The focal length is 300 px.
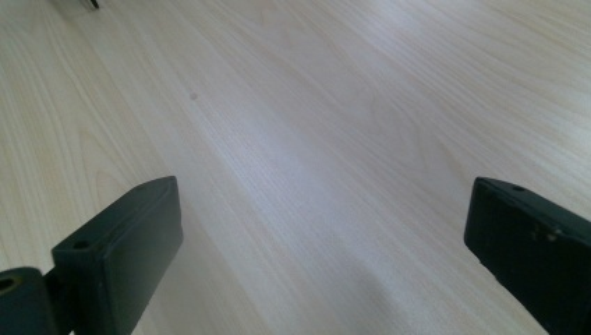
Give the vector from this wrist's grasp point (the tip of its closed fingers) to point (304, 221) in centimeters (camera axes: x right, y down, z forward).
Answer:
(-0.3, 2.5, 6.4)

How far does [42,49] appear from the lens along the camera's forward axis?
25.9cm

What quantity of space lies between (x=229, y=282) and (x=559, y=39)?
0.302 meters

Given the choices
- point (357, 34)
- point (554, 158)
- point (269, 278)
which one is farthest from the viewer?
point (357, 34)

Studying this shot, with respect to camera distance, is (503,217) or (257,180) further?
(257,180)

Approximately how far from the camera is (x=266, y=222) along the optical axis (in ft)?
0.579

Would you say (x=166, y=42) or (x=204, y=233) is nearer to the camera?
(x=204, y=233)

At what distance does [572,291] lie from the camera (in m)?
0.063

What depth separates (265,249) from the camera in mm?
169

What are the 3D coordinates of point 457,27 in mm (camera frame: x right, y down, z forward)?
(135, -116, 250)

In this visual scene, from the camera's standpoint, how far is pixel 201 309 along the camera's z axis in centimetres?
15.6

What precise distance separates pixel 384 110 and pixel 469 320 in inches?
5.24

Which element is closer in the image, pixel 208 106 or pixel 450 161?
pixel 450 161

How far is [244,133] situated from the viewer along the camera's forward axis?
20.8 centimetres

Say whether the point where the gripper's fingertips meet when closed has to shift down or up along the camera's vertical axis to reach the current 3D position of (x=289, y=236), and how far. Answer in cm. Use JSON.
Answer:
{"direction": "down", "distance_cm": 3.3}

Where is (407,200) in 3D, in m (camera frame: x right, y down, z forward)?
(0.067, 0.020, 0.179)

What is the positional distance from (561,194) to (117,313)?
0.225 meters

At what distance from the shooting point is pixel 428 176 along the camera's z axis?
0.186 meters

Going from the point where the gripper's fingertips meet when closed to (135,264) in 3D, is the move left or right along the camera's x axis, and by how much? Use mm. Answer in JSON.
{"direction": "left", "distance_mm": 45}

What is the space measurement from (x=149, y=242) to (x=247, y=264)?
0.323ft

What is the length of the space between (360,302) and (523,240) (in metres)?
0.098

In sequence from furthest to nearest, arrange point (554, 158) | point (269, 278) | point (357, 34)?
point (357, 34), point (554, 158), point (269, 278)

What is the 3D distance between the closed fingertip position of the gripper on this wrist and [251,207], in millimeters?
80

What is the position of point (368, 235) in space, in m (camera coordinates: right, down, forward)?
(0.041, 0.038, 0.170)

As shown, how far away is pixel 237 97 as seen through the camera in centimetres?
22.4

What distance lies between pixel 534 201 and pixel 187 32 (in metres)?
0.273

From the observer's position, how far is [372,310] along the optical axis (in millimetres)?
152
